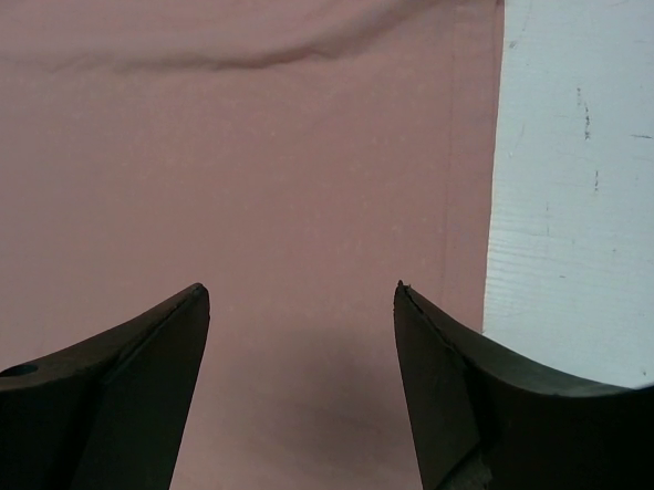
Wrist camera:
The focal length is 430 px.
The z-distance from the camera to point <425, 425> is 4.2 inches.
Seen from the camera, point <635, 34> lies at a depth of 10.7 inches.
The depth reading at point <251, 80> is 11.5 inches.
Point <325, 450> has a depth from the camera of 10.2 inches.
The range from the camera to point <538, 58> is 10.8 inches.
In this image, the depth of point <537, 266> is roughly 10.2 inches.
